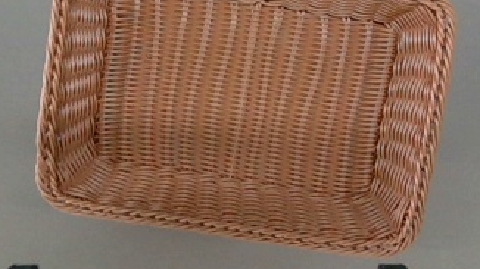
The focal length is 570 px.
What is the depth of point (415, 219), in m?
0.509
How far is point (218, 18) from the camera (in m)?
0.552
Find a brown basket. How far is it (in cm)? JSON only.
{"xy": [233, 93], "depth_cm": 56.2}
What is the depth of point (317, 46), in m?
0.558
